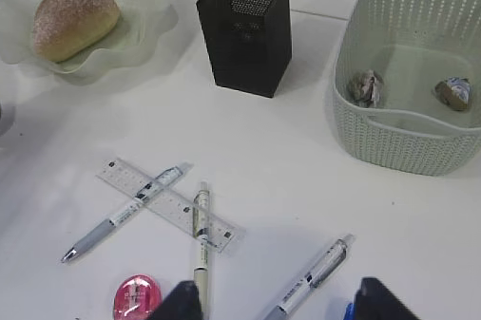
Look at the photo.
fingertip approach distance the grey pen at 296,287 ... 9.2 in.
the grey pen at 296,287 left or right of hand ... Right.
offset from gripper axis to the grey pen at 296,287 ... 0.9 in right / 6.6 in down.
